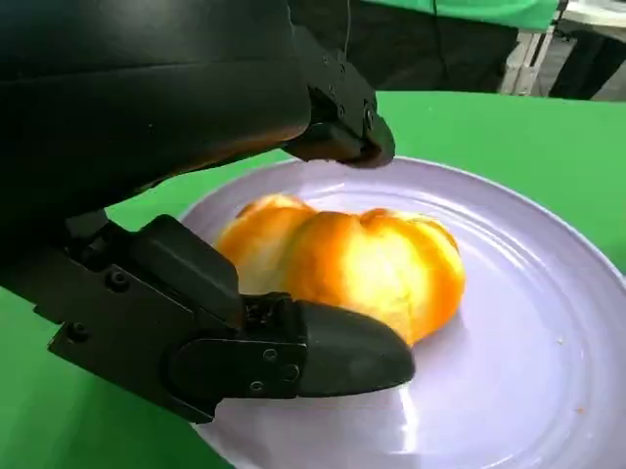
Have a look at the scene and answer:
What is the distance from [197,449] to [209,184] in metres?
0.172

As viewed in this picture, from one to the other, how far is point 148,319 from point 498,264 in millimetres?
170

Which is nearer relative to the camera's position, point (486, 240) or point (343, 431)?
point (343, 431)

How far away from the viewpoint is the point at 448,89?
0.878 metres

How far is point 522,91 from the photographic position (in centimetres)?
89.1

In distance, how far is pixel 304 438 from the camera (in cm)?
12.3

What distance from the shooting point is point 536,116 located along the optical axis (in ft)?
1.328

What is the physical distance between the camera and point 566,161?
1.030 ft

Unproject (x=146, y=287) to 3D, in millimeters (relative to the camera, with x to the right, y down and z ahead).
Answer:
(-34, 10, 77)

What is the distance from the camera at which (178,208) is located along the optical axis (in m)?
0.230

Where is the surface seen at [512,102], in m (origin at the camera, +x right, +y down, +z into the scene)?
(0.224, -0.156, 0.442)

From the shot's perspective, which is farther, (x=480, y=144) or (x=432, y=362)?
(x=480, y=144)

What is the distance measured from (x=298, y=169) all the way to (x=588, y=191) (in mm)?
210

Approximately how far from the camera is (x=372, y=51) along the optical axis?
831mm

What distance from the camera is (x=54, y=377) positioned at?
13.8cm

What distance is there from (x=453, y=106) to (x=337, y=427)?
383mm
